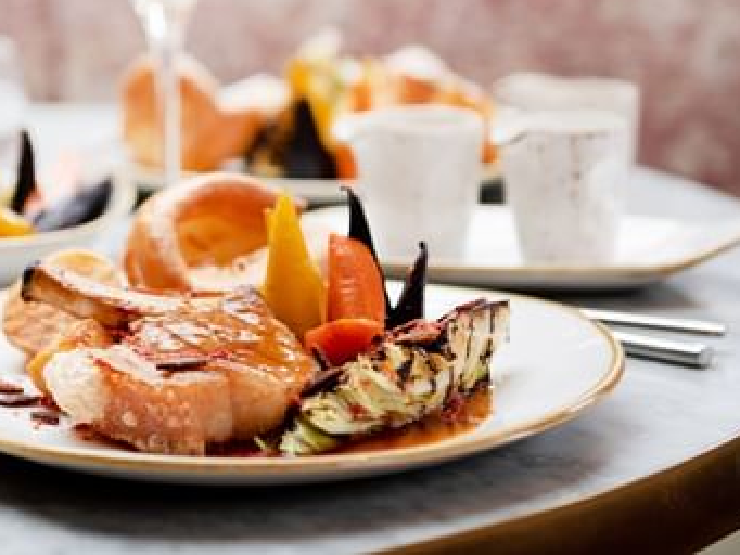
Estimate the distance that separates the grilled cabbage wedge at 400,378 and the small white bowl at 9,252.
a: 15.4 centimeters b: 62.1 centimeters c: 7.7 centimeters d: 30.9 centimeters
d
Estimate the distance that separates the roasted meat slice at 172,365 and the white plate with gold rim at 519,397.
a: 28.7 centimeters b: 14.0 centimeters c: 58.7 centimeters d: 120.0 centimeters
b
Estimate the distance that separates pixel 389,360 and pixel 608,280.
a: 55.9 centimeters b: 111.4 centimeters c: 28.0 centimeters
c
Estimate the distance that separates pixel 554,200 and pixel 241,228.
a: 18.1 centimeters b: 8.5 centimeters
a
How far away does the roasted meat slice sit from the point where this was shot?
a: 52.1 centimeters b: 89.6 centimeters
b
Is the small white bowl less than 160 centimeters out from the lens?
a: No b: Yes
b
